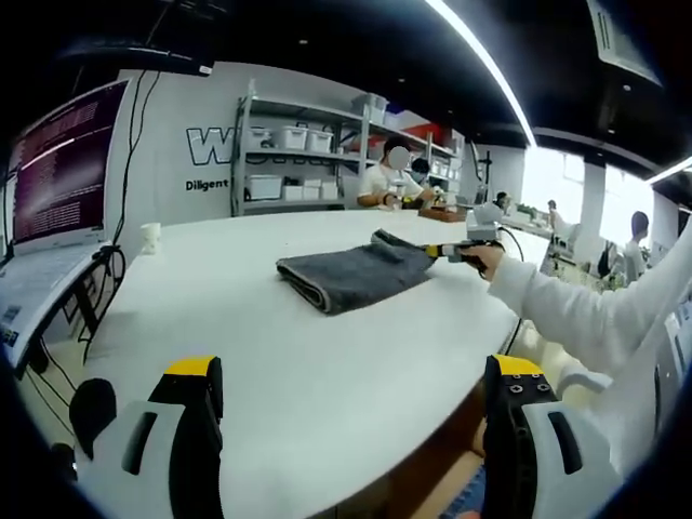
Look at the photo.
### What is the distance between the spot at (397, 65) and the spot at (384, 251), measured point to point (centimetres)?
About 331 centimetres.

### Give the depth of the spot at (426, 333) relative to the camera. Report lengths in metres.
About 0.30 metres.

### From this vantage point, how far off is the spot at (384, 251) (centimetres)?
About 55 centimetres.

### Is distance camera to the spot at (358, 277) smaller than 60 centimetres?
Yes.

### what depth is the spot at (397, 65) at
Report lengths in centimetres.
About 233 centimetres.

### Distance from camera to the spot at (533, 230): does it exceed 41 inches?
Yes.

